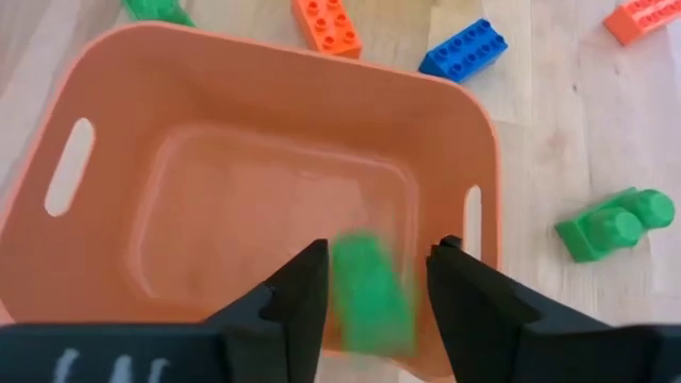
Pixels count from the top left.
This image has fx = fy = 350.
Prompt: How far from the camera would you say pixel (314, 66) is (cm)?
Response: around 17.3 centimetres

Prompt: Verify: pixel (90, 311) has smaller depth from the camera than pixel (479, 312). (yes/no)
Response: no

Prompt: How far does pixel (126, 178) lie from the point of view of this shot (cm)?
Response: around 19.6 centimetres

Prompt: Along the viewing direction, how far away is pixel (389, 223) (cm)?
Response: around 23.0 centimetres

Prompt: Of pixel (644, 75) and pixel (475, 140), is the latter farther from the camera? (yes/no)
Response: no

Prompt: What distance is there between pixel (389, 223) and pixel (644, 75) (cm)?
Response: around 27.9 centimetres

